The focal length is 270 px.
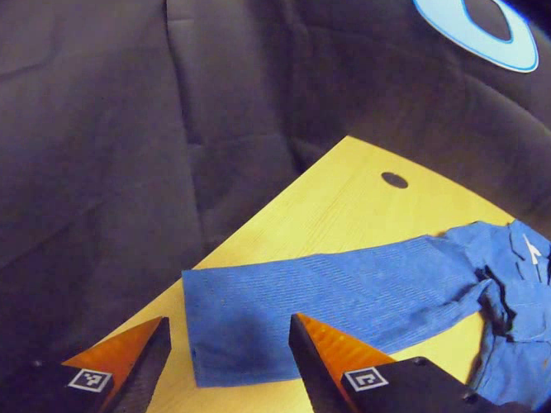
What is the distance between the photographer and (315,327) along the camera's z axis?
0.119 meters

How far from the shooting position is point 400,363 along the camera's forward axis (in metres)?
0.072

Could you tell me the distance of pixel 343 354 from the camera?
0.296 ft

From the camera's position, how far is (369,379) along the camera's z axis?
2.60 inches
